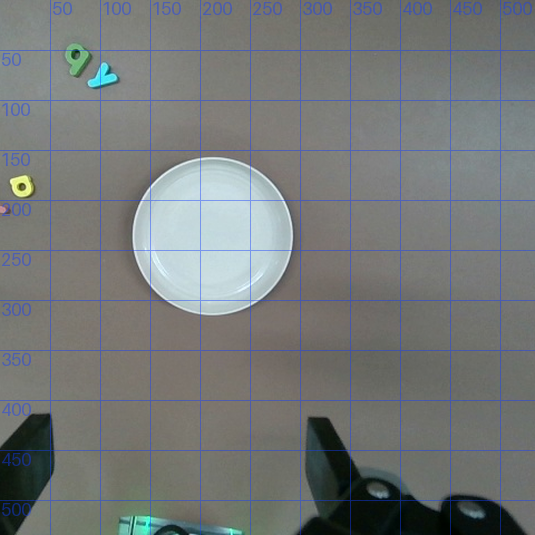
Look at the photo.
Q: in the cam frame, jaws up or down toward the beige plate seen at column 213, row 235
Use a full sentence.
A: In this camera frame, the fingers aim at the beige plate seen at column 213, row 235 once they move up.
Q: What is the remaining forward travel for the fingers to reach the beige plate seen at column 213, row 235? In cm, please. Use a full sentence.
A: The fingertips would draw even with the beige plate seen at column 213, row 235 after a forward move of 39.9 cm.
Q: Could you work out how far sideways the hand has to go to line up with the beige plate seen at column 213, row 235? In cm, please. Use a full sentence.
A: Laterally, the beige plate seen at column 213, row 235 lies away from the gripper tips by 1.6 cm to the right.
